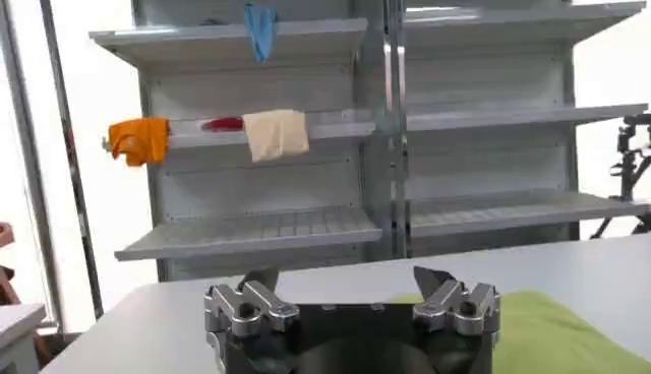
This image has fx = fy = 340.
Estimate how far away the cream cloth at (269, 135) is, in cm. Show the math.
Real size ≈ 19.4 cm
Edge pixels: (248, 138), (307, 130)
Size in the image = √((307 − 248)² + (138 − 130)²) = 60 px
Depth = focal length × real size / size in the image = 340 × 19.4 / 60 = 109.9 cm
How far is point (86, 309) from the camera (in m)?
1.782
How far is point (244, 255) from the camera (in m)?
1.482
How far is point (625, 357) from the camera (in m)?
0.362
